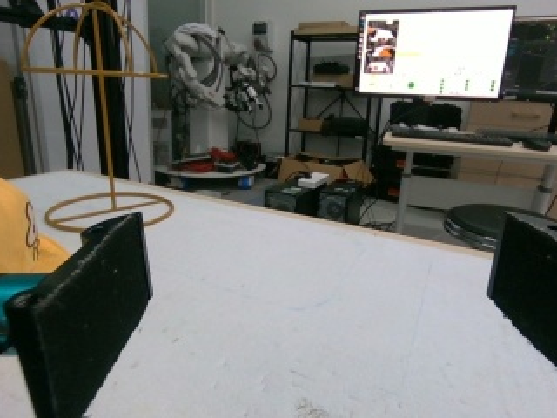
The actual distance between the spot at x=335, y=154 and the spot at x=103, y=324 is close to 135 in.
The camera's distance to the spot at x=147, y=342 comes out to 10 in.
Along the camera's viewing axis, the spot at x=335, y=154 is 134 in out.
The camera depth at the spot at x=380, y=333 is 11 in.
